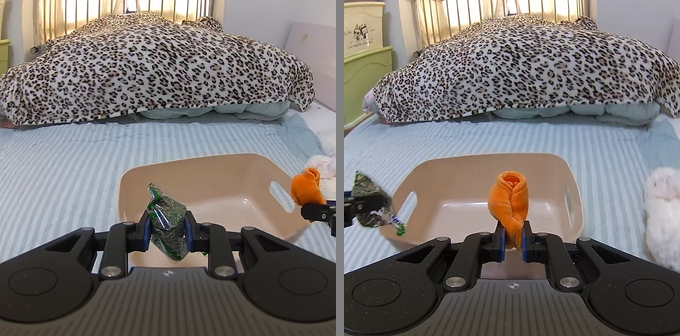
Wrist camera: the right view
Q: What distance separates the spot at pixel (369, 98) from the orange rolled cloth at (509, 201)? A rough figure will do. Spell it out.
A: one hundred seven centimetres
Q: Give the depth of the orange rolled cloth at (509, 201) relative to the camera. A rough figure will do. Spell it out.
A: thirteen centimetres
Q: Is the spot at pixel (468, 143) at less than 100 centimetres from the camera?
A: yes
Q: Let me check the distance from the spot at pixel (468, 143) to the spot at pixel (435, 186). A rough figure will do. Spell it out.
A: twenty-five centimetres
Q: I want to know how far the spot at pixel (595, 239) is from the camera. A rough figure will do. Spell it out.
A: thirty centimetres
